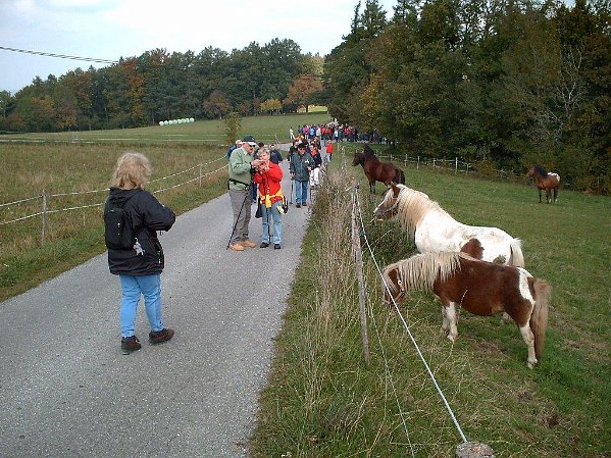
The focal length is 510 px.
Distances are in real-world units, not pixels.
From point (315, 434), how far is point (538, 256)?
347 inches

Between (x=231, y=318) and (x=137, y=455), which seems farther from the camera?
(x=231, y=318)

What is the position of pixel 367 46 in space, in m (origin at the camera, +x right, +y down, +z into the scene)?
(5.95, -17.46, 48.97)

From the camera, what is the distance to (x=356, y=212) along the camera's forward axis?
8.04 meters

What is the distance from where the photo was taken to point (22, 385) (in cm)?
433

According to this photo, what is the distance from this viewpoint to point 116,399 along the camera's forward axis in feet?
13.5

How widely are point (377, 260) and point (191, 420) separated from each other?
4.92m

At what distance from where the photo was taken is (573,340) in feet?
22.1

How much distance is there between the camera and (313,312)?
5.33 m

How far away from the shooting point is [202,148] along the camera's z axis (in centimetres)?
4399

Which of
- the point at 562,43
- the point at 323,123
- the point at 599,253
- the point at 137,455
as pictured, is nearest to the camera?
the point at 137,455

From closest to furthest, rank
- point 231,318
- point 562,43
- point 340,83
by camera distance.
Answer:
point 231,318, point 562,43, point 340,83

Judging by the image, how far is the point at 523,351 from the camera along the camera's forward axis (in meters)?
6.07

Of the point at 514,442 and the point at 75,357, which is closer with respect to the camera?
the point at 514,442

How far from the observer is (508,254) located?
683 cm

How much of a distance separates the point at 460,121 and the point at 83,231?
1175 inches

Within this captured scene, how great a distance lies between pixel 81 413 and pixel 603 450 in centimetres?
428

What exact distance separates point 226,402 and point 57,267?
5.46m

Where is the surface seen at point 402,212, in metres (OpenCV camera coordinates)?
(1.52, -0.26, 8.02)

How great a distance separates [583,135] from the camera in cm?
3080

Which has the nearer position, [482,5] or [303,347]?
[303,347]

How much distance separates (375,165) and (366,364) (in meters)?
12.8

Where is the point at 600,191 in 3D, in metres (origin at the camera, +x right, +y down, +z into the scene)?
(16.50, -2.11, 28.69)
